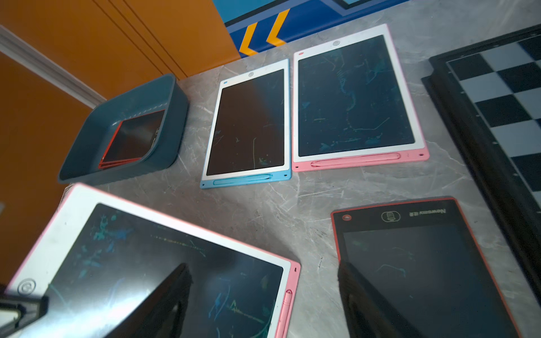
The gap from the gripper tips to the blue-edged white tablet @ (248, 149) is around 29.9 centimeters.
